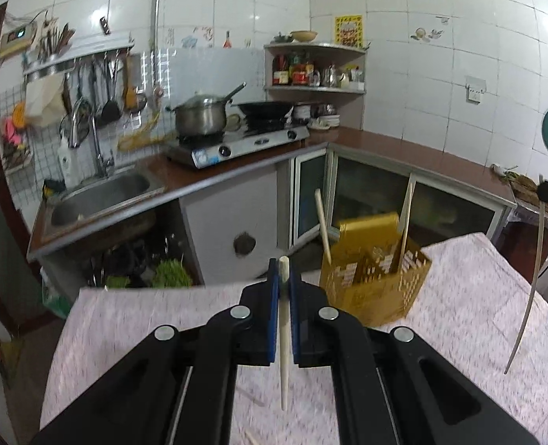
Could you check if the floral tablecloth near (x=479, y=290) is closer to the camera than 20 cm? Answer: No
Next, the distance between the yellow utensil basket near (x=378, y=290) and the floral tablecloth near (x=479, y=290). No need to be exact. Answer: The distance of the yellow utensil basket near (x=378, y=290) from the floral tablecloth near (x=479, y=290) is about 32 cm.
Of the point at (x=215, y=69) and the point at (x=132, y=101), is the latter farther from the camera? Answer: No
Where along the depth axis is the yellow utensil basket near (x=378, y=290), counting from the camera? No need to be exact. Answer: Along the camera's viewing axis, the yellow utensil basket near (x=378, y=290) is 29 cm out.
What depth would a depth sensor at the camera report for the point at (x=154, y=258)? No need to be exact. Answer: The distance between the camera and the point at (x=154, y=258) comes out to 123 cm.
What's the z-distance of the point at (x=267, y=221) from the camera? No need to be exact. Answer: From where the picture was taken, the point at (x=267, y=221) is about 134 cm away.
